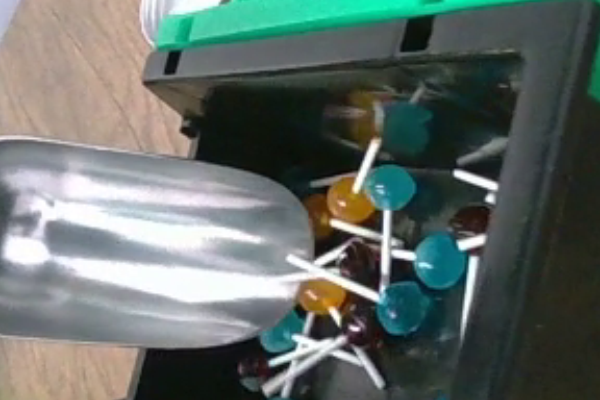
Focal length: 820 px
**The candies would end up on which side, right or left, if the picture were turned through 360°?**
right

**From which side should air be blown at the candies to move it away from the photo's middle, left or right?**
left

